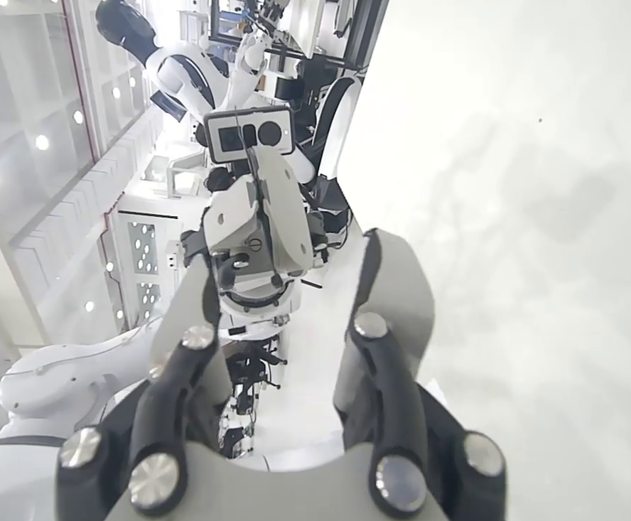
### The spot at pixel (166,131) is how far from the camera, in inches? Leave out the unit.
233.7

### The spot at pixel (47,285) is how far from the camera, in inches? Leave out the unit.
177.7

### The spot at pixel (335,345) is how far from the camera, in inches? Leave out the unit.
96.1

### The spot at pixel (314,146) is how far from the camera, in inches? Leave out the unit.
76.6

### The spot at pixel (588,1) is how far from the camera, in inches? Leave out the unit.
7.4

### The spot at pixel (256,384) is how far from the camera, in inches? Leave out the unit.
165.0

